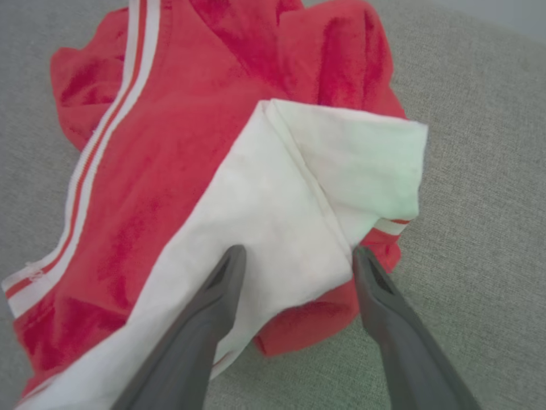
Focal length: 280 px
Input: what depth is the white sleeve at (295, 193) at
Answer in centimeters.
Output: The camera is 10.3 centimeters from the white sleeve at (295, 193).
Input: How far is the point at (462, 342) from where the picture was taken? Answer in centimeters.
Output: 13.0 centimeters.
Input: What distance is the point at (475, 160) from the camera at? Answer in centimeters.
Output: Its depth is about 15.8 centimeters.
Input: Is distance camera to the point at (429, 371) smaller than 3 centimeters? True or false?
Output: false
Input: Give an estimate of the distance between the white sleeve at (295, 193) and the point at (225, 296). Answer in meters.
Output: Somewhere around 0.043 meters.
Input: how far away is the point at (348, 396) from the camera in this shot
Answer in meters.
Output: I'd estimate 0.129 meters.
